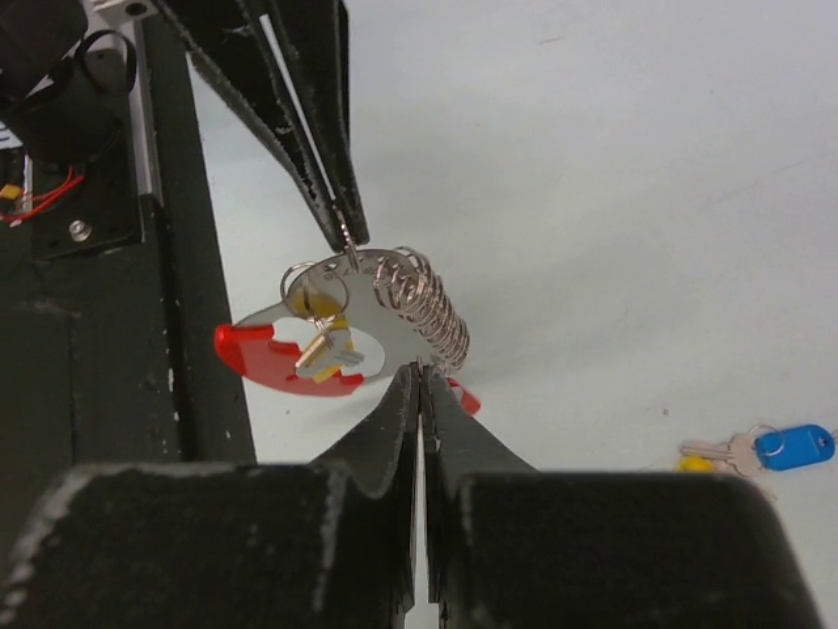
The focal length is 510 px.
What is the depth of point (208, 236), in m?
0.373
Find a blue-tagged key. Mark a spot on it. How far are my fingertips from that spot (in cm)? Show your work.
Where the fingertips would meet: at (421, 376), depth: about 14.9 cm
Blue-tagged key: at (790, 448), depth: about 30.0 cm
Ahead = object depth - fingertip depth = 30.0 - 14.9 = 15.1 cm
Right of the fingertips: about 21.7 cm
Down from the fingertips: about 6.0 cm
Total distance = sqrt(ahead^2 + right^2 + down^2) = sqrt(15.1^2 + 21.7^2 + 6.0^2) = 27.1 cm
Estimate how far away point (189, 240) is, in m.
0.374
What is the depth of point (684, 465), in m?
0.297
